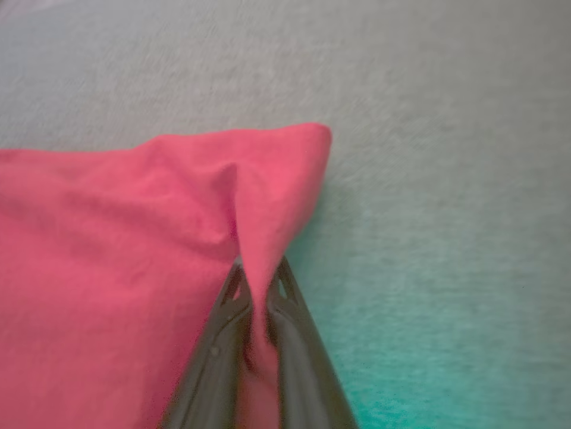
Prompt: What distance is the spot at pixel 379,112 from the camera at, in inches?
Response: Depth: 5 in.

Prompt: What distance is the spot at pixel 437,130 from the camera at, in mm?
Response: Estimated at 125 mm.

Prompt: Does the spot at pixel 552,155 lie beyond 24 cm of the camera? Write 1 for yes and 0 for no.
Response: 0

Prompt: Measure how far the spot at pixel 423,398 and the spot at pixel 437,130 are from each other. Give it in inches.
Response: I'd say 4 in.

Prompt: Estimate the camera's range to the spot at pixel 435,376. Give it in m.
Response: I'd say 0.09 m.

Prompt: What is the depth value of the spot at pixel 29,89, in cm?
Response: I'd say 19 cm.

